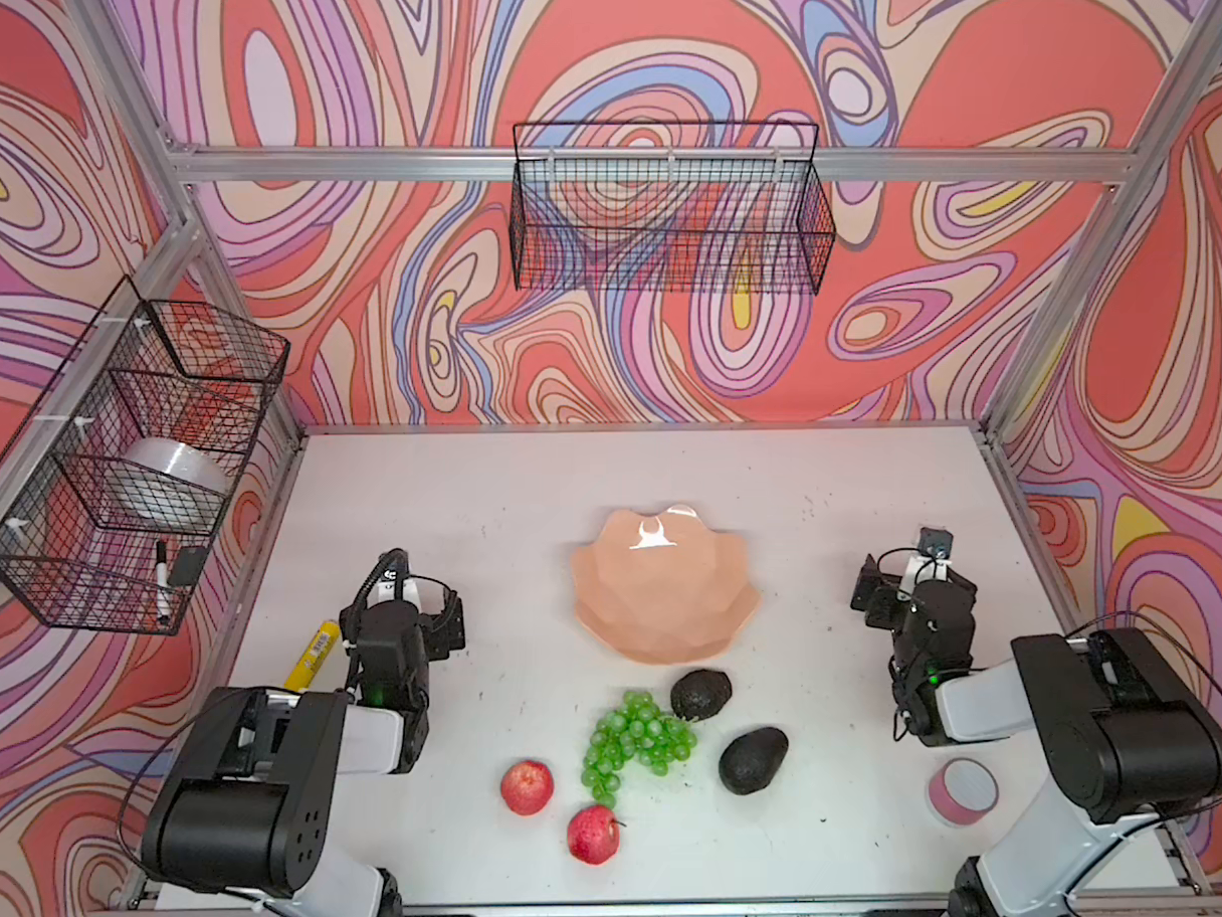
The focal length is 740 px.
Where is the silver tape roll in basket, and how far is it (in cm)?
(188, 474), 74.9 cm
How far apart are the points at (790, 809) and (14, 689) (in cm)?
80.7
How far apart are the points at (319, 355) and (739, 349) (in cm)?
66.3
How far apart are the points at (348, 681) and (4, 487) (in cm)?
35.0
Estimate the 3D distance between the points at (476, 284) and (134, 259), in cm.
42.0
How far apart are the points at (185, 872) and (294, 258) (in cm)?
82.8
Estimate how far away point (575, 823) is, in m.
0.798
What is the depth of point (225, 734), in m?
0.490
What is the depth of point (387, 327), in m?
1.124
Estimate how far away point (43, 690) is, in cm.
72.7
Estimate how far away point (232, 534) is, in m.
1.094
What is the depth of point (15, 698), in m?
0.691
